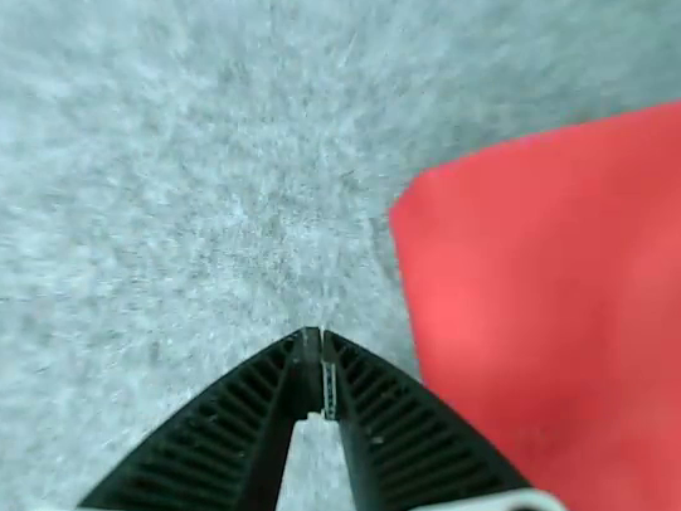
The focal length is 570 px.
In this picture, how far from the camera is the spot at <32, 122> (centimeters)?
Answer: 18.2 cm.
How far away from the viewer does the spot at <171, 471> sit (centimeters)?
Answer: 8.6 cm.
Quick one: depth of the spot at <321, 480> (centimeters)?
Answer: 21.1 cm.
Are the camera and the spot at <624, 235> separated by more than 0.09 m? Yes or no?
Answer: Yes.
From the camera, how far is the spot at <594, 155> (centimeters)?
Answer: 16.4 cm.
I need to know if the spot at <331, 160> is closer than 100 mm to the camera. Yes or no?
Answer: No.
